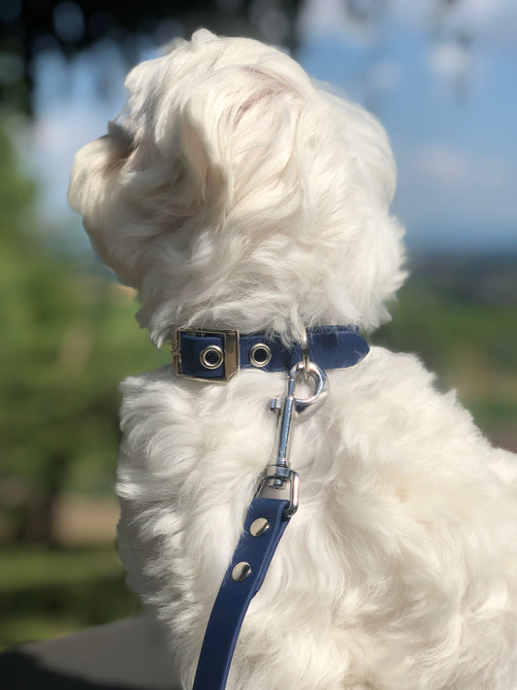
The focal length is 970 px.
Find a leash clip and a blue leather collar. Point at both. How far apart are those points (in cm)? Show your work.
Leash clip: at (286, 413), depth ≈ 42.2 cm
Blue leather collar: at (261, 351), depth ≈ 44.7 cm
Gap in the image plane ≈ 2.9 cm
Depth gap = 44.7 − 42.2 = 2.5 cm
Straight-line distance = √(gap in the image plane² + depth gap²) = √(2.9² + 2.5²) = 3.8 cm
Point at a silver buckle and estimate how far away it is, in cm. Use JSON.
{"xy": [227, 351], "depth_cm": 44.5}
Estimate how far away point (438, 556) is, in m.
0.40
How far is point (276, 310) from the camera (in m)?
0.45
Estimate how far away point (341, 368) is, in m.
0.45
